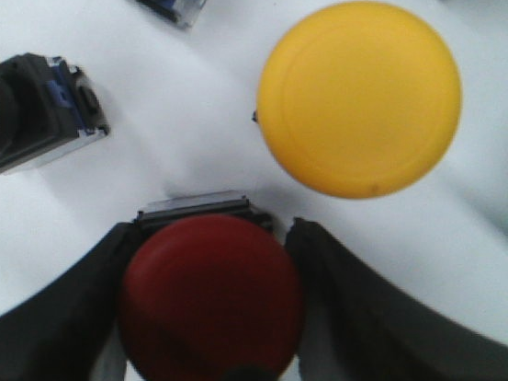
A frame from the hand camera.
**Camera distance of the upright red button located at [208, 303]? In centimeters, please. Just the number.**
9.2

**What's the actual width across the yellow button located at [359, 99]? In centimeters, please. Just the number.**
3.8

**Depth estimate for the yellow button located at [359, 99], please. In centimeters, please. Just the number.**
8.5

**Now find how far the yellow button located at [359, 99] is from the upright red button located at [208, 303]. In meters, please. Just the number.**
0.050

